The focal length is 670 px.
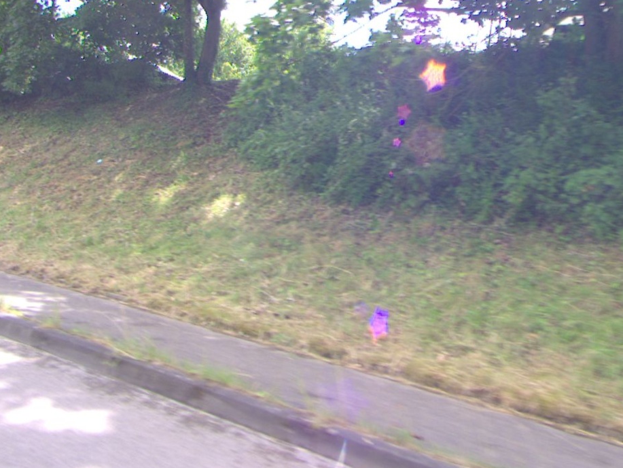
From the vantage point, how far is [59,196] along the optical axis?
12665 millimetres

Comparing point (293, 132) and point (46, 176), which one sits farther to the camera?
point (46, 176)

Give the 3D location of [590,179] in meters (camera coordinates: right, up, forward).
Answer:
(3.23, 0.60, 7.45)

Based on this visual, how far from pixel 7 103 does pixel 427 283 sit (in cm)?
1712

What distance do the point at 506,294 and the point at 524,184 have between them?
1.81 meters

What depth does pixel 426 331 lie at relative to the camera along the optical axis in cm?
637

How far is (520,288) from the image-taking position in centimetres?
693

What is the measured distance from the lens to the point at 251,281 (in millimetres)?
8146

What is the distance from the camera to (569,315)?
6.44 metres

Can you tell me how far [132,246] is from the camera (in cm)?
957

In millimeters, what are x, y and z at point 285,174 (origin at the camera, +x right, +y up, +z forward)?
(-402, 909, 10662)

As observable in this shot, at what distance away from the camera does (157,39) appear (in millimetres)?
18926

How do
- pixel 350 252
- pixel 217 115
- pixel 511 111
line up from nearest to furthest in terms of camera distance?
pixel 350 252, pixel 511 111, pixel 217 115

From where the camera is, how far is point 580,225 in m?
7.86

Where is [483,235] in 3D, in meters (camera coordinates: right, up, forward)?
(2.17, -0.01, 8.30)

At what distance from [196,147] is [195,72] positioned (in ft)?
12.9

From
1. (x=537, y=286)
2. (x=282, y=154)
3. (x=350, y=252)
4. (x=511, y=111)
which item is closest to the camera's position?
(x=537, y=286)

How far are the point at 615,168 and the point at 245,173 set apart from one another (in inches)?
252

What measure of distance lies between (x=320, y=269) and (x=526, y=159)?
10.3 feet

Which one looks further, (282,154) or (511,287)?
(282,154)

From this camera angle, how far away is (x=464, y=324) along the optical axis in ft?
21.3

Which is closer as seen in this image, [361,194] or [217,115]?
[361,194]

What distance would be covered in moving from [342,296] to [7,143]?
12.2 metres
